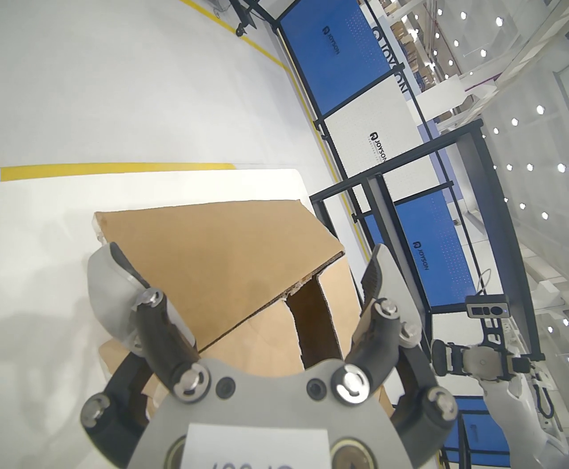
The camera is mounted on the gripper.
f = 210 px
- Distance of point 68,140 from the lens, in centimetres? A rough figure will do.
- 74 centimetres
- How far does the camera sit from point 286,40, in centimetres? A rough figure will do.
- 278 centimetres
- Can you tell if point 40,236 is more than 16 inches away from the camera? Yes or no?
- no
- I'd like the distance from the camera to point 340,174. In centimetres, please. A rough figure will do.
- 285 centimetres
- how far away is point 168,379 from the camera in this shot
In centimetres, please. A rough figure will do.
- 6 centimetres
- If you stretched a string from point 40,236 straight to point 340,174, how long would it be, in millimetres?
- 3021 millimetres
